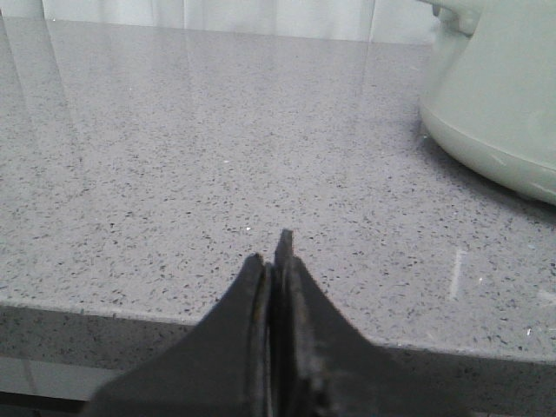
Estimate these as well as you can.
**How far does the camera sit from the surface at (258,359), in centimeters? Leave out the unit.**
8.5

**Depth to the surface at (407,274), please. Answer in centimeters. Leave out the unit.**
21.7

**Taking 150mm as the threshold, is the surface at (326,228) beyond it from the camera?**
yes

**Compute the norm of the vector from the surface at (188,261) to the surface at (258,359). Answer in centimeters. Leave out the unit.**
14.0

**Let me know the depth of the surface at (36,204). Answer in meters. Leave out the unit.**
0.257

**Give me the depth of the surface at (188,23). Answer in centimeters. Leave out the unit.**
74.0

